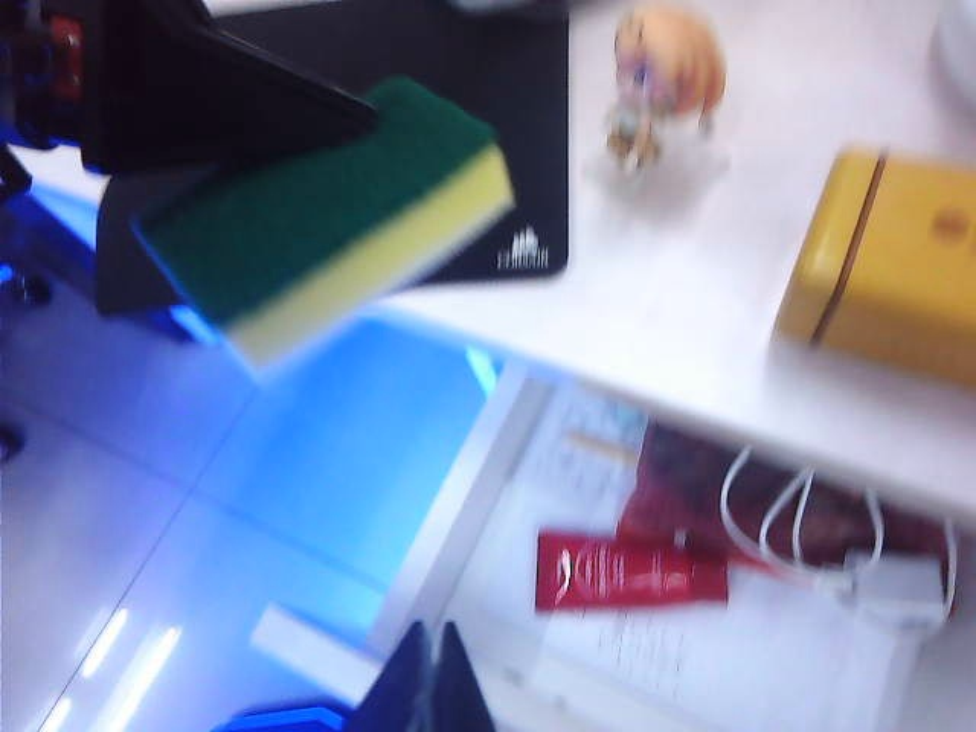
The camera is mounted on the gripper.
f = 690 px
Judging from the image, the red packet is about 12.0 cm long.
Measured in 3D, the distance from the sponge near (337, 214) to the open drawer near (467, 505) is 28.2 cm.
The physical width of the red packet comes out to 4.1 cm.
